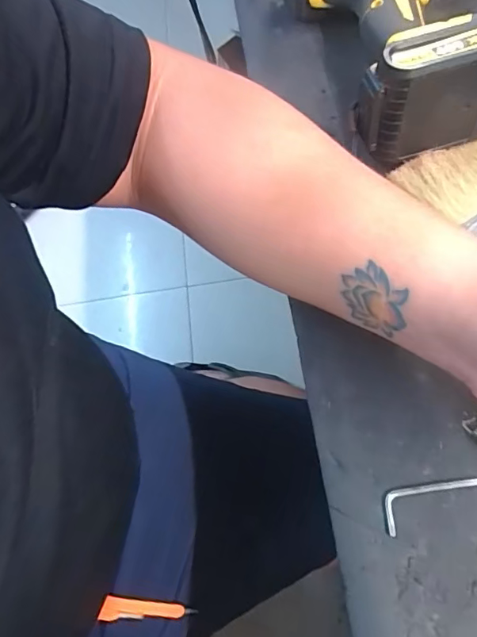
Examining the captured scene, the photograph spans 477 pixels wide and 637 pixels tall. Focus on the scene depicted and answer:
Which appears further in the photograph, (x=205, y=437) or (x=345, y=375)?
(x=205, y=437)

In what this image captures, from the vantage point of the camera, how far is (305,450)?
1.842ft

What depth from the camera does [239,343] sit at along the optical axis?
3.710 feet

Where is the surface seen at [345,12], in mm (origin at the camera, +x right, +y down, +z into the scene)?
(82, -237, 332)

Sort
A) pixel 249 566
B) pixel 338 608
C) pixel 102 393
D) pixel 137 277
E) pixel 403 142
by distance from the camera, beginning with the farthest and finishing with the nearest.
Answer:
pixel 137 277, pixel 338 608, pixel 249 566, pixel 102 393, pixel 403 142

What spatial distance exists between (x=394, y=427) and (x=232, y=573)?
1.145 ft

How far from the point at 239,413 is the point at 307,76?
1.292 ft

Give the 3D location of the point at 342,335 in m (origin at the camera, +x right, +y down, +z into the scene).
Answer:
(0.063, 0.010, 0.277)

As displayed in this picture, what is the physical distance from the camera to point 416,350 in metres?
0.22

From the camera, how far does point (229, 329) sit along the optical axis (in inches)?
44.61

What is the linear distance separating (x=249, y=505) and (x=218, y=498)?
0.123 feet

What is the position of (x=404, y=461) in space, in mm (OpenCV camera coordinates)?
(91, 77, 257)

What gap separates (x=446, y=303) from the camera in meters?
0.18

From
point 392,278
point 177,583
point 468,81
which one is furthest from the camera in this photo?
point 177,583

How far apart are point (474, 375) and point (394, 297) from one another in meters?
0.05

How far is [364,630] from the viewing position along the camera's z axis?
0.792 feet

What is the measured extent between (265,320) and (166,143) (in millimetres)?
857

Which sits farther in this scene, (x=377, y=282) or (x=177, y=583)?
(x=177, y=583)

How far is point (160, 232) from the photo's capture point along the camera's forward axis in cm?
110.9

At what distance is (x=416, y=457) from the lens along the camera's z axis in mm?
256

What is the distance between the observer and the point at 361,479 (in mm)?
258

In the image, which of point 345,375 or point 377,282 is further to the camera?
point 345,375

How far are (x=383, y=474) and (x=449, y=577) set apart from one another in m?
0.05
